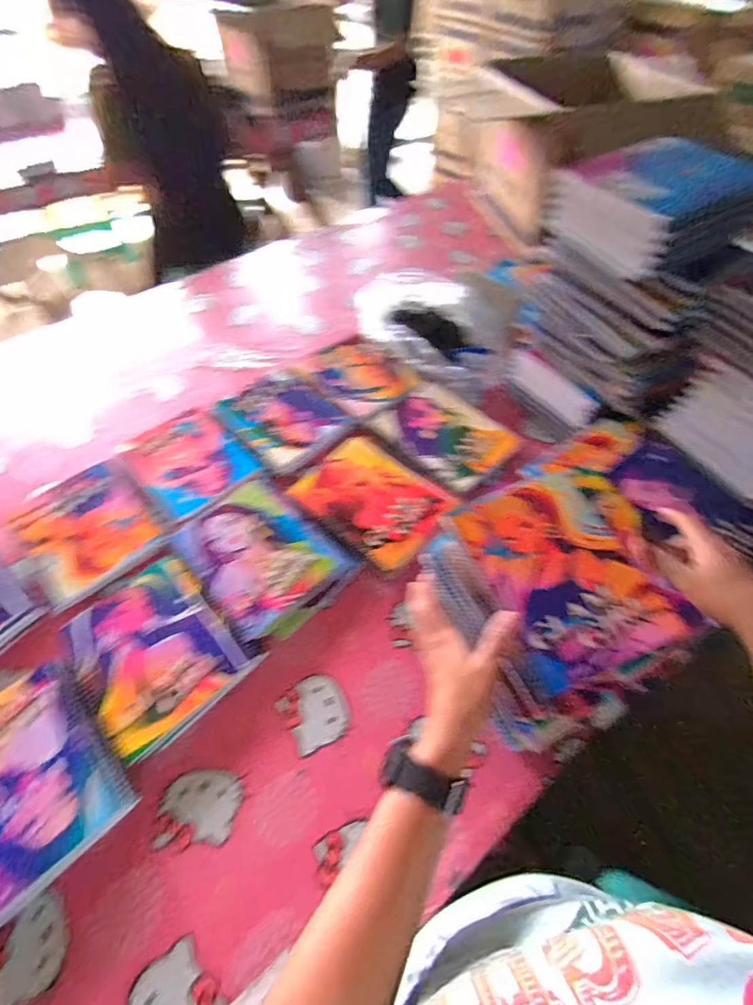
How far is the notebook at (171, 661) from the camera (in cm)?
55.3
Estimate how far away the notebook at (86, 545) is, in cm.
65.6
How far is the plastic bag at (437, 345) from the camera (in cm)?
87.9
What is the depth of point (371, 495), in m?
0.668
